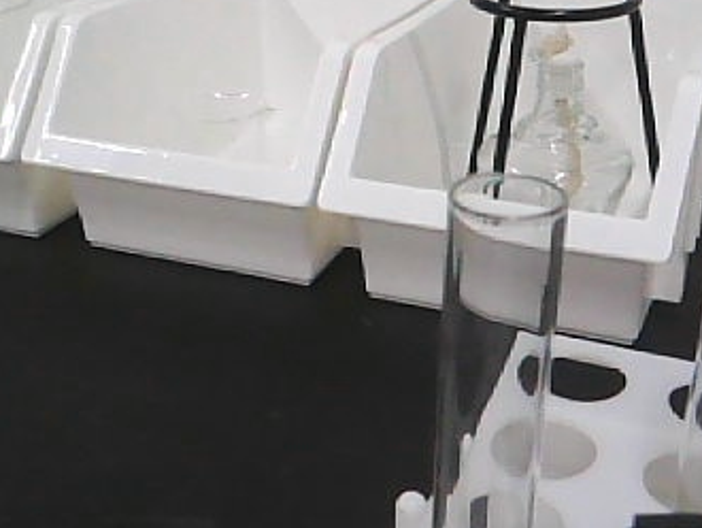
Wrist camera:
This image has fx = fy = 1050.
Estimate the camera's range to the surface at (683, 188). Reply in plain English.
The picture puts the surface at (683, 188) at a depth of 41.5 cm.
Of the surface at (43, 350) and the surface at (509, 375), which sits deeper in the scene? Reply in plain English.
Between the surface at (509, 375) and the surface at (43, 350), the one that lies farther from the camera is the surface at (43, 350).
What is the Euclidean distance between the surface at (43, 350) and the surface at (613, 318)? Reply in plain English.
The estimated distance from the surface at (613, 318) to the surface at (43, 350) is 24.9 cm.
How far away from the viewer does the surface at (441, 184) sit? Reply in plain English.
The surface at (441, 184) lies at roughly 57.8 cm from the camera.
I need to know if the surface at (147, 377) is closer than 78 cm to the camera.
yes
Give the 3D distance separating the surface at (147, 377) and the surface at (683, 188). Reply in plain English.
The vector from the surface at (147, 377) to the surface at (683, 188) has a length of 23.4 cm.
I want to know how far the surface at (613, 318) is from the camera. Reply in plain English.
From where the picture was taken, the surface at (613, 318) is about 45.1 cm away.
